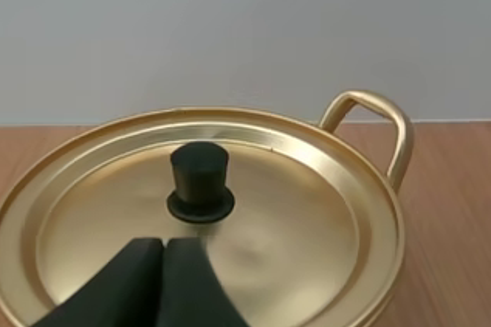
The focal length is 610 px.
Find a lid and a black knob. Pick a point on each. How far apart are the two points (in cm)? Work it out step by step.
Lid: at (295, 216), depth: about 24.7 cm
Black knob: at (202, 197), depth: about 23.5 cm
Gap across the image: about 3.9 cm
Depth gap = 24.7 - 23.5 = 1.2 cm
Total distance = sqrt(gap across the image^2 + depth gap^2) = sqrt(3.9^2 + 1.2^2) = 4.1 cm
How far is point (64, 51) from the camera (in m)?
0.420
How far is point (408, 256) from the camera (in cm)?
32.4
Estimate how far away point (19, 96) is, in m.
0.438
